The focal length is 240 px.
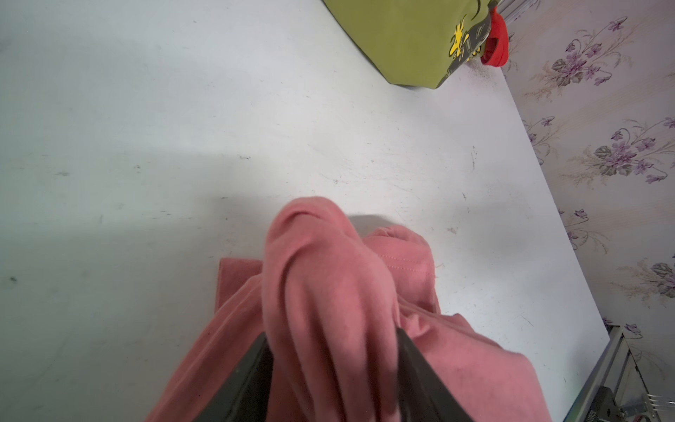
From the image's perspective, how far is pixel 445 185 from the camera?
0.973 ft

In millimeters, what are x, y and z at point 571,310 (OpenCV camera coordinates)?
(396, 160, 392)

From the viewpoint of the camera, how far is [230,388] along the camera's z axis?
0.065 meters

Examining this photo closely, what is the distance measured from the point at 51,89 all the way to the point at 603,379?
2.314ft

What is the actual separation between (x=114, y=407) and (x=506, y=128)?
0.619 meters

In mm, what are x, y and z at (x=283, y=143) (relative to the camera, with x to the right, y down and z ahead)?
(-40, -48, 189)

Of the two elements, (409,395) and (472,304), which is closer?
(409,395)

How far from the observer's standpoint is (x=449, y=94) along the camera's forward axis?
1.240 feet

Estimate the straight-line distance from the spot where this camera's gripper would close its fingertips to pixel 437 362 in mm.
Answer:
58

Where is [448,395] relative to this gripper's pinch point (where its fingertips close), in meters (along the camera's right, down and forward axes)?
(0.031, -0.005, -0.032)

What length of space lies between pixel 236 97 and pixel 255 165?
5.3cm

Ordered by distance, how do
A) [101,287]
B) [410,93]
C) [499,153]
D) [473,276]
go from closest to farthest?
[101,287] → [473,276] → [410,93] → [499,153]

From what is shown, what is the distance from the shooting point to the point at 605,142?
19.74 inches

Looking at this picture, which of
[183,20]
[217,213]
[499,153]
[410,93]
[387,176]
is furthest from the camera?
[499,153]

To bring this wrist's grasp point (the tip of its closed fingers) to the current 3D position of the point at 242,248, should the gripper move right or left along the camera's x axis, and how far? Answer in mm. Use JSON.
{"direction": "left", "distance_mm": 57}

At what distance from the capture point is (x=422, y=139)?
0.980 ft

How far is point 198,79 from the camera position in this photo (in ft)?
0.548

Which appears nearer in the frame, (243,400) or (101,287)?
(243,400)

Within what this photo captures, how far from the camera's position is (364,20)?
0.253m

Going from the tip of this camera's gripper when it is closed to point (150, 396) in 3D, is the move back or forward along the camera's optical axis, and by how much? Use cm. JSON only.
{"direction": "forward", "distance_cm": 1.8}

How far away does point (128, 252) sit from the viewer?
12.2 centimetres

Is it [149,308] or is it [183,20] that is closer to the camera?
[149,308]

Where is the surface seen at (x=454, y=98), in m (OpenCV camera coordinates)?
(0.196, -0.164, 0.382)

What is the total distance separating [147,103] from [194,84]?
3.3 centimetres

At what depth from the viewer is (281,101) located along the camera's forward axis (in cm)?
20.0

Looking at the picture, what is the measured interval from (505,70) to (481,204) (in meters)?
0.524

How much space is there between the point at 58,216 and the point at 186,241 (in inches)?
2.12
